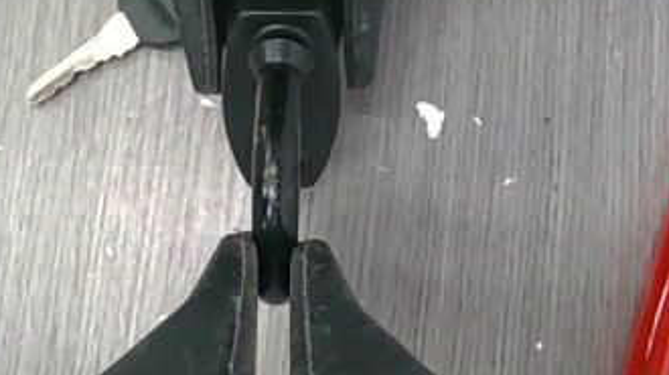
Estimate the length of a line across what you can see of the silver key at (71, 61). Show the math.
True size ≈ 3.4 cm
Edges: (28, 87), (132, 27)
Size in pixels = sqrt((132 - 28)^2 + (87 - 27)^2) = 120 px
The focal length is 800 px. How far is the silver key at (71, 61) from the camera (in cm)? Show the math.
Depth = focal length * true size / size in pixels = 800 * 3.4 / 120 = 22.7 cm
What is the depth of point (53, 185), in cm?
22.4
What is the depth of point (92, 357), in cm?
21.8
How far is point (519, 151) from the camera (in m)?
0.219
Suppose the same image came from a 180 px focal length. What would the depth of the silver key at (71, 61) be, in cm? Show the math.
Depth = focal length * true size / size in pixels = 180 * 3.4 / 120 = 5.1 cm
